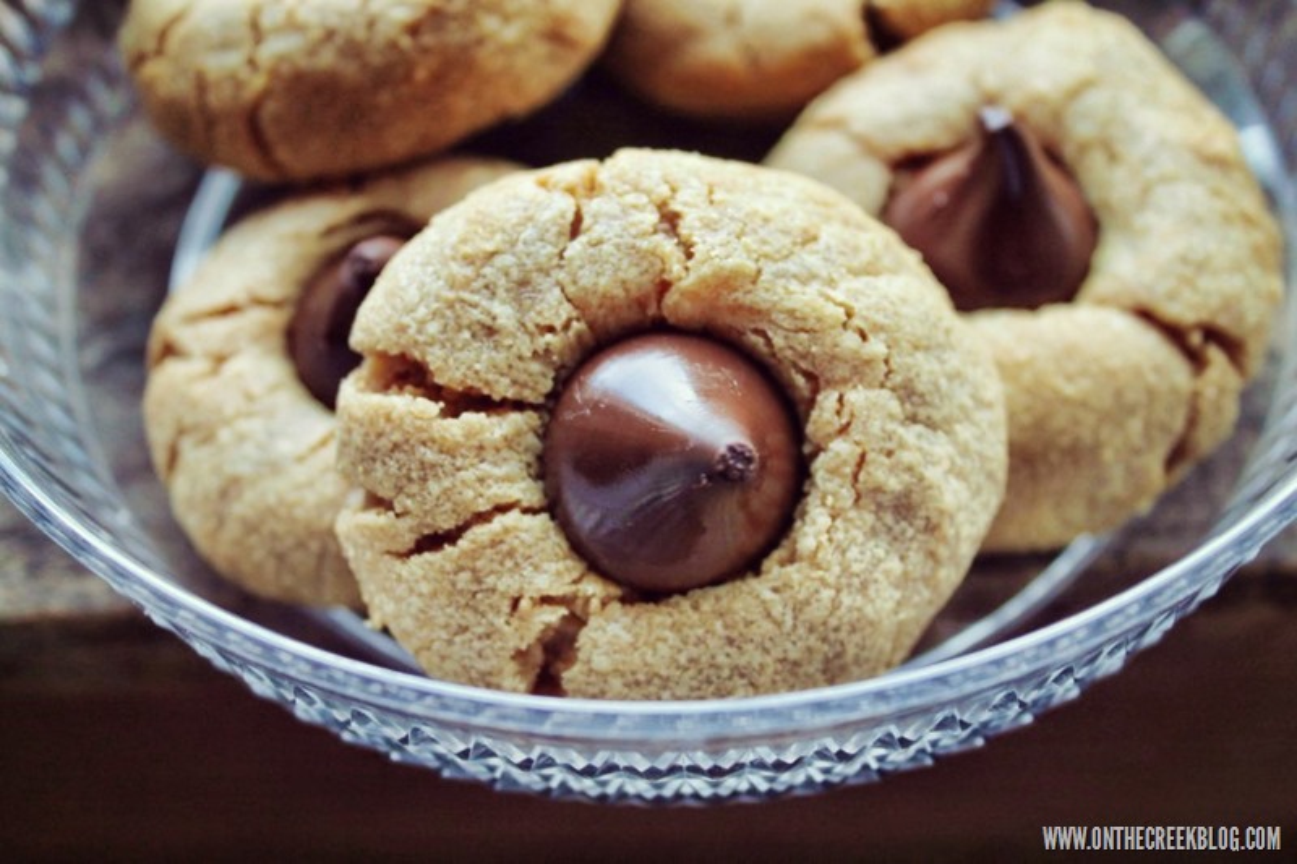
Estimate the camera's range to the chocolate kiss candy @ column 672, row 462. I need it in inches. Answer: 7.1 inches
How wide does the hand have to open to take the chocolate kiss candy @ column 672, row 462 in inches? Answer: 0.9 inches
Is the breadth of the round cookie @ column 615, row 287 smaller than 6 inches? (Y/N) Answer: Y
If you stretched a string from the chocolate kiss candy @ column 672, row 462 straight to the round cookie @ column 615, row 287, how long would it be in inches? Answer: 0.7 inches
